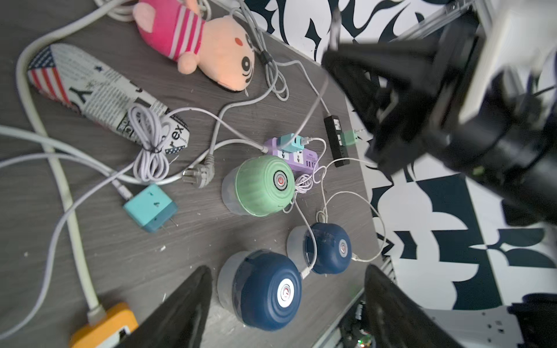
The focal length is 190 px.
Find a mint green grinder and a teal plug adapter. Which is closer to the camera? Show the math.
Mint green grinder: at (258, 185), depth ≈ 26.8 cm
Teal plug adapter: at (151, 208), depth ≈ 24.0 cm
Comparison: 24.0 < 26.8
Answer: teal plug adapter
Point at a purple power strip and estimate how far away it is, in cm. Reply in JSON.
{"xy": [300, 160], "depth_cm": 47.1}
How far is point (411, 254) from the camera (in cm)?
71.8
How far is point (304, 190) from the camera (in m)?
0.485
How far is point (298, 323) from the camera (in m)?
0.398
